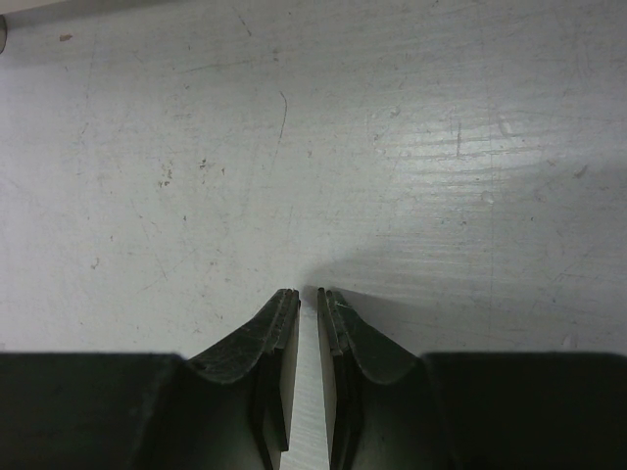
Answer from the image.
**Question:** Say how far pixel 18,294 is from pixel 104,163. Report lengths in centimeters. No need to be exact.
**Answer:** ~14 cm

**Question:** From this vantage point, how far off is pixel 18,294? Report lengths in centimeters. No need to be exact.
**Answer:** 27 cm or so.

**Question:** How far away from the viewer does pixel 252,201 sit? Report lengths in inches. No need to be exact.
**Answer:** 7 in, roughly.

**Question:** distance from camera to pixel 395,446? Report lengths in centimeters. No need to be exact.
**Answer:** It's 5 cm away.

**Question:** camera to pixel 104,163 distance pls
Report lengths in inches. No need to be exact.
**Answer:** Somewhere near 8 in.

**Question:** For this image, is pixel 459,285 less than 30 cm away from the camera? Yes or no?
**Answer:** yes

